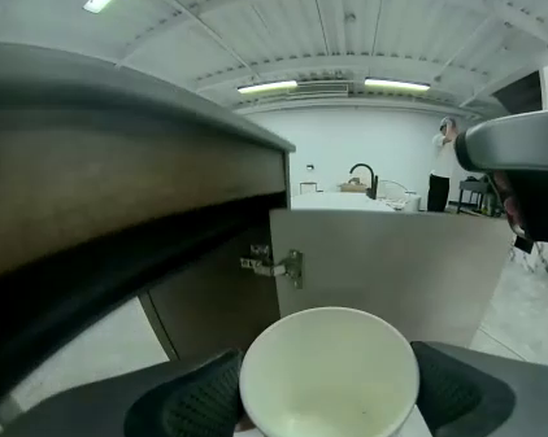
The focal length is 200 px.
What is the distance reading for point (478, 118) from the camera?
3024 mm

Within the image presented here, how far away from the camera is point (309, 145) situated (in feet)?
15.969

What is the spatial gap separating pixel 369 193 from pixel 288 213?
5.711 feet

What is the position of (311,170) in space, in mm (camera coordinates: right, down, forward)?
(904, -1241, 4970)

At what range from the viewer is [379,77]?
3.239m

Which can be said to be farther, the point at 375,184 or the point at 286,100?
the point at 286,100

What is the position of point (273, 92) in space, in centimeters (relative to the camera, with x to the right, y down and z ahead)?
(-13.1, -306.5, 459.0)

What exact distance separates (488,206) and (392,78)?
9.969ft

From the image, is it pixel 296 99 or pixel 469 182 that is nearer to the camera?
pixel 469 182

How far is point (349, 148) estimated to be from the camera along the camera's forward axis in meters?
4.536

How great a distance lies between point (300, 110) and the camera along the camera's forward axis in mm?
4777

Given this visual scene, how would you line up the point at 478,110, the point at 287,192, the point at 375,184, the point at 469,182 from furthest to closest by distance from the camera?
the point at 478,110 > the point at 469,182 > the point at 375,184 > the point at 287,192

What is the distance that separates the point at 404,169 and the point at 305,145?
2.524m

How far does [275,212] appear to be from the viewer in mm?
282

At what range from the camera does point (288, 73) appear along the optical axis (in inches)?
145.57

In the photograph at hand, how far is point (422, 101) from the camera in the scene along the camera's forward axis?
11.596 ft

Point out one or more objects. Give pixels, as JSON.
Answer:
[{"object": "mug", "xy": [327, 381]}]

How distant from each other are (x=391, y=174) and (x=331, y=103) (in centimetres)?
220.9
